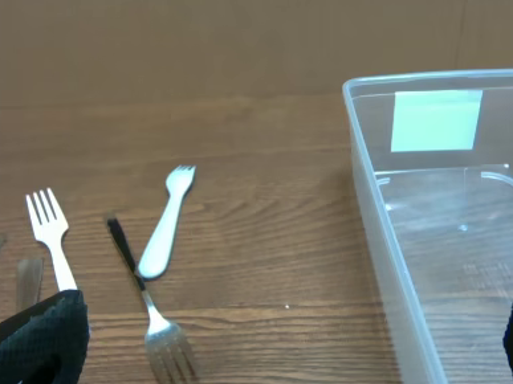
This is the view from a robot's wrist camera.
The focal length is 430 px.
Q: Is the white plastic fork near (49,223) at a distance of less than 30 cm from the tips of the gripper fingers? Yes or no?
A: No
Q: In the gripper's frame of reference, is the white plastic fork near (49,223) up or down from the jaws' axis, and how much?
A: Down: 15.0 cm
